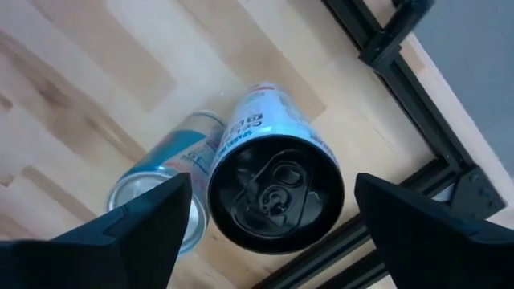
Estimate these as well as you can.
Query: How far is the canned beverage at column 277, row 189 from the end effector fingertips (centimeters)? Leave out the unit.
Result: 0.3
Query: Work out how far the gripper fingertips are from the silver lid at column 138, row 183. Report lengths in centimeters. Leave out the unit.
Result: 7.4
